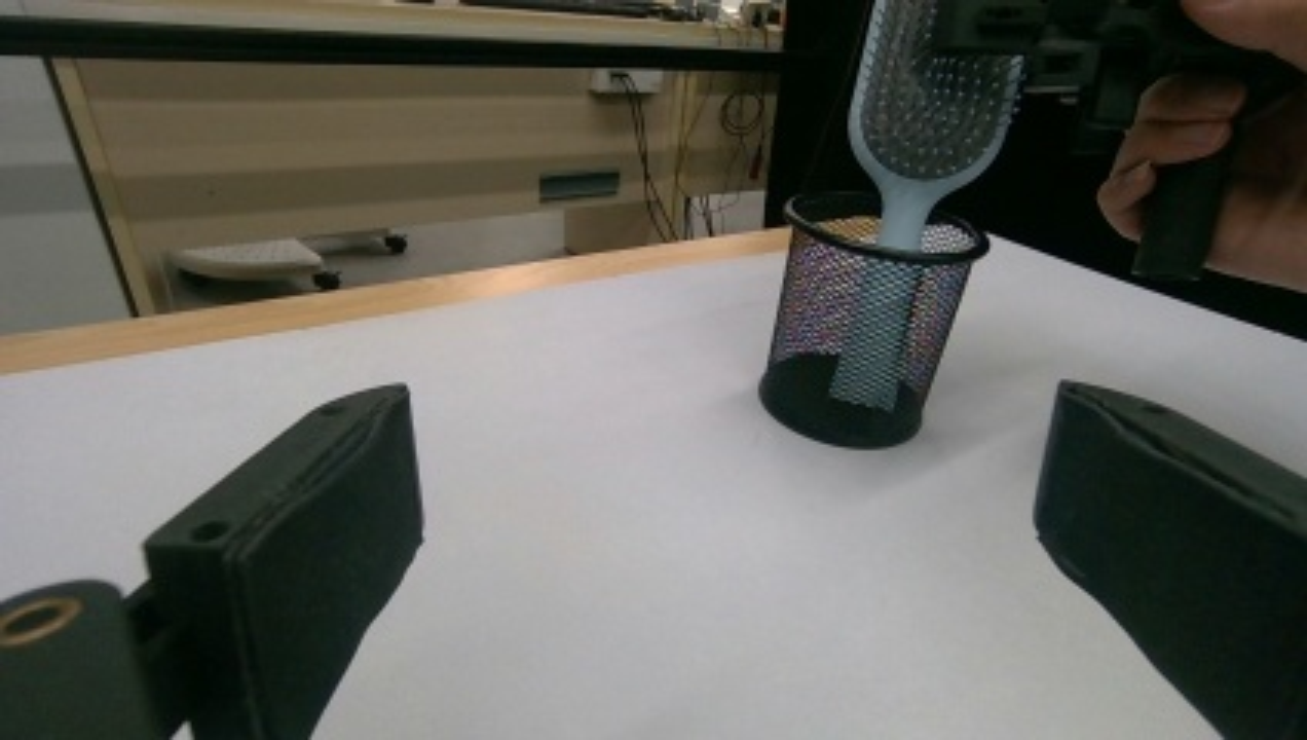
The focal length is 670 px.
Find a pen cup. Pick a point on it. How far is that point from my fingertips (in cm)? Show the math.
Where the fingertips would meet: at (711, 415), depth ≈ 11.4 cm
Pen cup: at (867, 297), depth ≈ 27.8 cm
Ahead = object depth − fingertip depth = 27.8 − 11.4 = 16.4 cm
Right of the fingertips ≈ 7.9 cm
Down from the fingertips ≈ -3.8 cm
Distance = √(ahead² + right² + down²) = √(16.4² + 7.9² + (-3.8)²) = 18.6 cm
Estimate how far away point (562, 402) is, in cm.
32.9
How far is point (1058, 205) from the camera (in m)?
0.943
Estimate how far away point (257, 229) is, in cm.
127.4
